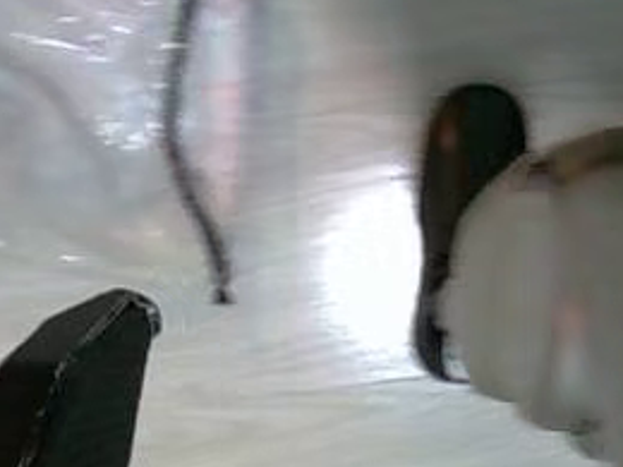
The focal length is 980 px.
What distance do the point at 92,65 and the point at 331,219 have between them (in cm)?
16.8

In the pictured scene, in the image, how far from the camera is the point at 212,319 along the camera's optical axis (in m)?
0.622

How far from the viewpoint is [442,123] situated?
0.578 meters

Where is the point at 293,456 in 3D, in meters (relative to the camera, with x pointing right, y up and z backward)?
(-0.011, -0.147, -0.646)

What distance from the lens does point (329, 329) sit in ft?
2.048

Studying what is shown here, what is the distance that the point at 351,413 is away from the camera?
0.637 metres

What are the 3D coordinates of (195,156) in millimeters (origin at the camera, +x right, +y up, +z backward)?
(-67, 45, -576)

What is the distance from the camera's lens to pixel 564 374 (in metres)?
0.281

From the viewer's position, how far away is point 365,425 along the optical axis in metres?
0.638

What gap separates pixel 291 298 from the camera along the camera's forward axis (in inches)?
24.31

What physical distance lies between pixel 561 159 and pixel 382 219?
29.6 cm

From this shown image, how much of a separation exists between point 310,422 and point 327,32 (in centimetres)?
25.3

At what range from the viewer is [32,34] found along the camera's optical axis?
1.774 ft

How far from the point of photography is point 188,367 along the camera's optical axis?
631 millimetres

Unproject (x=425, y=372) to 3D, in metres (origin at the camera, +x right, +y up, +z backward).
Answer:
(0.075, -0.091, -0.631)

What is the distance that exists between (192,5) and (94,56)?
0.061 m

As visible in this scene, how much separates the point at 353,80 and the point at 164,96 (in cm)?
10.9
